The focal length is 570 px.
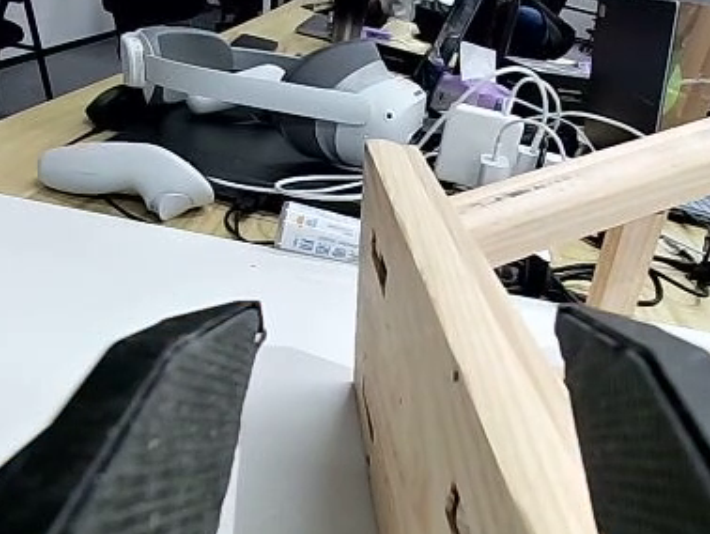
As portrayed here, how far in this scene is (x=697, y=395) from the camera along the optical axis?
58mm

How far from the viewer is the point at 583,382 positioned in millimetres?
79

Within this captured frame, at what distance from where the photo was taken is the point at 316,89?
0.529 m

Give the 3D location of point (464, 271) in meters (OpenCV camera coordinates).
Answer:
(0.033, 0.001, 0.166)

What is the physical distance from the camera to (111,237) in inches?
17.50

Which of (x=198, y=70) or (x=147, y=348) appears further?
(x=198, y=70)

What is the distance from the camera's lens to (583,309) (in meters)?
0.085

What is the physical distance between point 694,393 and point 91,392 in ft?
0.220

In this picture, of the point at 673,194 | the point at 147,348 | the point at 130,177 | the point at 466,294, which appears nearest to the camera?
the point at 147,348

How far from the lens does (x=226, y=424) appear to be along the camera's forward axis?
3.37 inches

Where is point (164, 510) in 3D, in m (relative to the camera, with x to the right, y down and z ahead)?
(-0.022, 0.028, 0.067)

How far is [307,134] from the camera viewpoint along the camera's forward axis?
56.7cm

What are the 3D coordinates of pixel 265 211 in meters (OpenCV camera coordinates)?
(-0.080, -0.050, 0.534)

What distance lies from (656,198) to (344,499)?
0.202 meters

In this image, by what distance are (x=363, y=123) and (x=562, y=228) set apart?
314 millimetres

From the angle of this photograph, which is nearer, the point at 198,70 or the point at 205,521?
the point at 205,521

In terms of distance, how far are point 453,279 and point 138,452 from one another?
0.112 metres

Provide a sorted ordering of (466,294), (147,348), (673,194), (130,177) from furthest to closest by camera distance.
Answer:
(130,177) → (673,194) → (466,294) → (147,348)

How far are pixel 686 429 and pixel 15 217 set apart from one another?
0.484 metres

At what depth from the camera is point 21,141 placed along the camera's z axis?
0.608 metres

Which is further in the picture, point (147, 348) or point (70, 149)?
point (70, 149)

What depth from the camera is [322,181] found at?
552 mm
